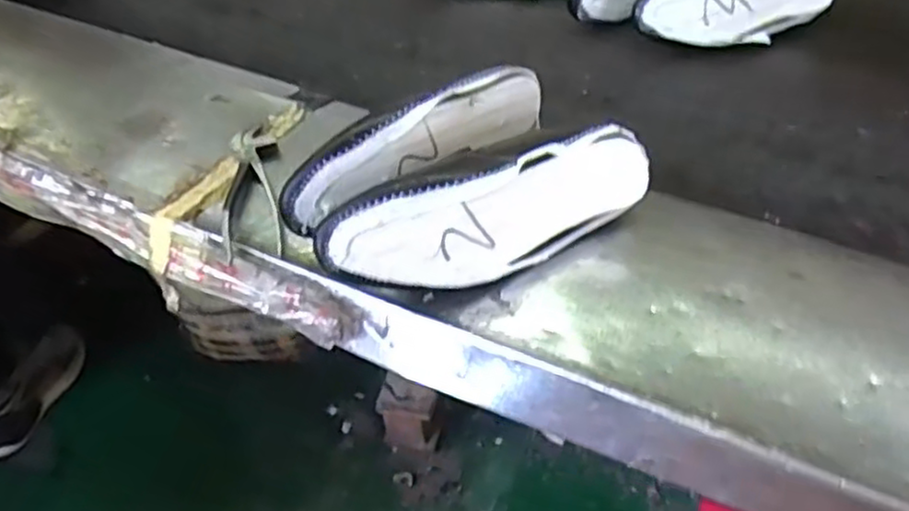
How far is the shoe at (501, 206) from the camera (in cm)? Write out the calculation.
Edge pixels: (321, 263), (647, 155)
Physical span parallel to the image plane ≈ 27.3 cm
Span in the image = √((647 - 321)² + (263 - 155)²) = 343 px
Focal length ≈ 710 px
Distance from the camera = focal length · physical span / span in the image = 710 · 27.3 / 343 = 56.5 cm
